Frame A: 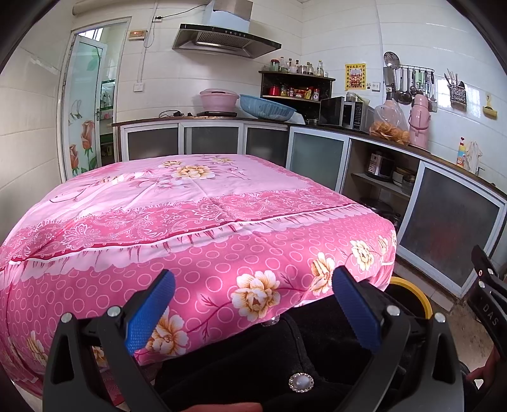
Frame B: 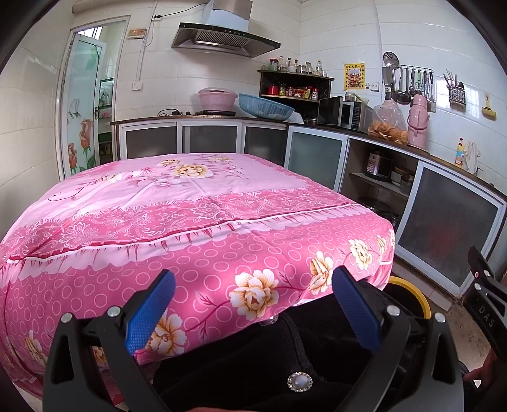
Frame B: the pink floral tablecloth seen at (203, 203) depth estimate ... 34.7cm
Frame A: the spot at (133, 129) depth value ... 102.1cm
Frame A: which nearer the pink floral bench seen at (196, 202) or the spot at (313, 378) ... The spot at (313, 378)
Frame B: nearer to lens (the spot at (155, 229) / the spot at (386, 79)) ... The spot at (155, 229)
